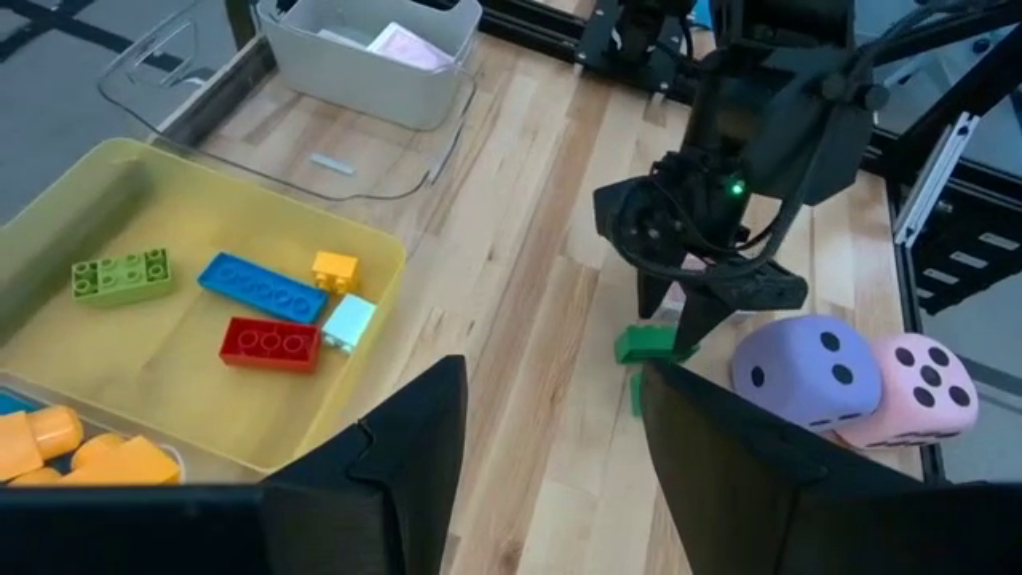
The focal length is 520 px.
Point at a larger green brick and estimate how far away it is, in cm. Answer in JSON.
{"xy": [115, 281], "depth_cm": 38.7}
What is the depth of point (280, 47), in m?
0.505
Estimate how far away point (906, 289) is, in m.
0.556
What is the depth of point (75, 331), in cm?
38.1
